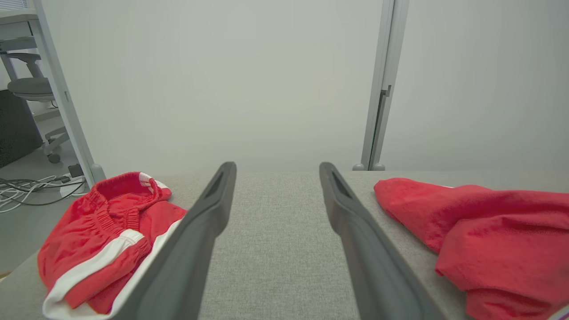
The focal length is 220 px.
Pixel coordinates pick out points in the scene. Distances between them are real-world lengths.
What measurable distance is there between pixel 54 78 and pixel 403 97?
1.107 m

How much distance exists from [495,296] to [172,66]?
2.573 feet

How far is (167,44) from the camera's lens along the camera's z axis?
61.2 centimetres

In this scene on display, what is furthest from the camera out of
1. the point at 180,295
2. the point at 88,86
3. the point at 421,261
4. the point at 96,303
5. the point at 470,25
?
the point at 88,86

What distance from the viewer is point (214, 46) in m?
0.612

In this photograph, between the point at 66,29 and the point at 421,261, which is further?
the point at 66,29

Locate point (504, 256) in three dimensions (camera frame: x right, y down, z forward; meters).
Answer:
(0.184, 0.084, 0.170)

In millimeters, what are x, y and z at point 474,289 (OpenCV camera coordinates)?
(160, 112, 172)

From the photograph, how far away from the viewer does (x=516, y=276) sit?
0.157 metres

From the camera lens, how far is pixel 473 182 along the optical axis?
39.4 centimetres

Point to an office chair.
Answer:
[29,86]

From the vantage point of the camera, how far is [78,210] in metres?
0.293

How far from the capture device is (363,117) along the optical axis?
68.2 centimetres

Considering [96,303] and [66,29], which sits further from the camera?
[66,29]

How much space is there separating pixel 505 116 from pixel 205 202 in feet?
3.107

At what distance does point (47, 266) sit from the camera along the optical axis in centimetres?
21.0

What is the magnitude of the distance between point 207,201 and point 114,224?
9.89 inches

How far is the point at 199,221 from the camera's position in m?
0.072
